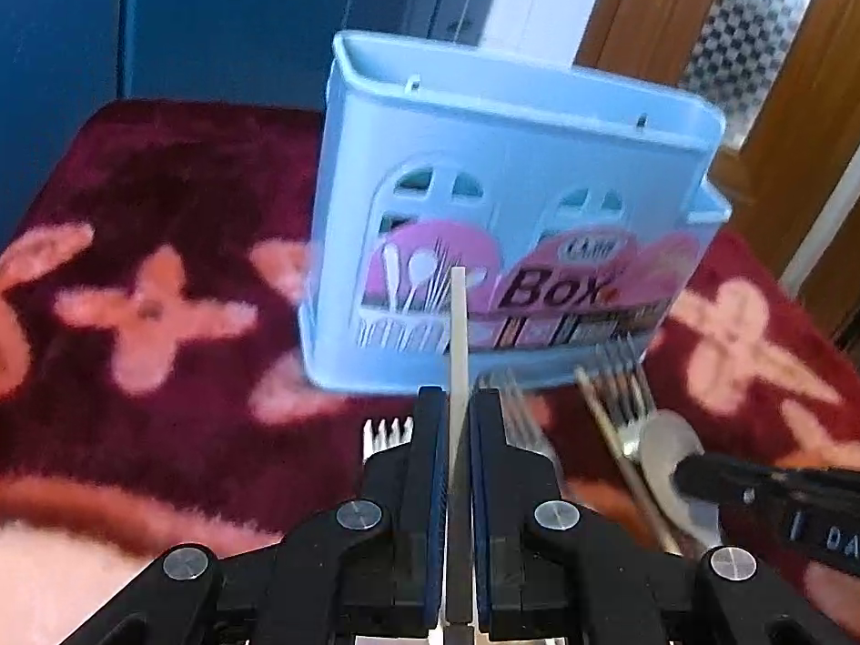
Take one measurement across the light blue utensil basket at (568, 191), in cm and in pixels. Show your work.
Actual span ~ 13.8 cm
Edge pixels: (501, 368), (539, 63)
Span in the image = sqrt((539 - 501)**2 + (368 - 63)**2) = 307 px
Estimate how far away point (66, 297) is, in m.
0.231
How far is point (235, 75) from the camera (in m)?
0.727
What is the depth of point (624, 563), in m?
0.067
